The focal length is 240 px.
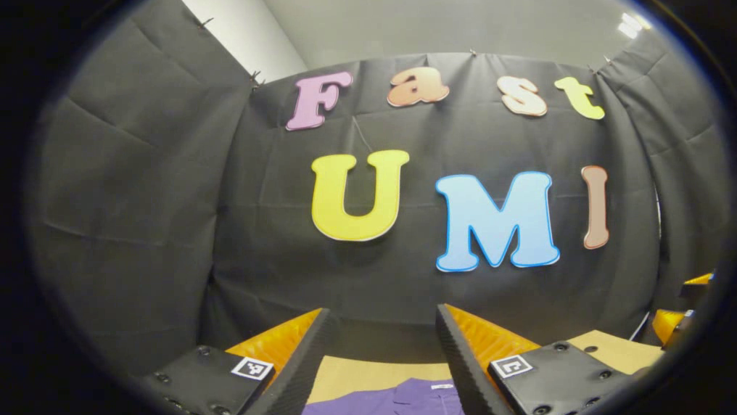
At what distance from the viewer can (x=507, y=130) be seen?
659 mm

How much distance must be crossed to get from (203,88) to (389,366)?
5.172 feet

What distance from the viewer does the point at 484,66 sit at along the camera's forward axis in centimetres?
77.4

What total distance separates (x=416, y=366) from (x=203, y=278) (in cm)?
97.2

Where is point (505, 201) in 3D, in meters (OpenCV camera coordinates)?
(0.403, -0.019, 0.596)

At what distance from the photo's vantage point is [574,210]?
20.15 inches

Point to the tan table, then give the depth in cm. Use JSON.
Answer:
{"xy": [361, 374], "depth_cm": 51.5}

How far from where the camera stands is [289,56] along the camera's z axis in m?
2.238

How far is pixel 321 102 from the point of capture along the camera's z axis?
0.983 m

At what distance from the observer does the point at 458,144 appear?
0.709 metres

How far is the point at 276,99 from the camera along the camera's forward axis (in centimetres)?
108.4

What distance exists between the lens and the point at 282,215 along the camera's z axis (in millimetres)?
838

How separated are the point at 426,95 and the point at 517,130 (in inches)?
15.62

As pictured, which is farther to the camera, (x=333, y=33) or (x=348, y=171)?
(x=333, y=33)

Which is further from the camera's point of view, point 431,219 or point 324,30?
point 324,30

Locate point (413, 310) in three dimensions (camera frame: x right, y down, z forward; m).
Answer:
(0.125, 0.343, 0.606)

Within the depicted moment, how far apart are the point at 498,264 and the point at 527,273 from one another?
0.343ft

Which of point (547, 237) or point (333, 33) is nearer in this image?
point (547, 237)
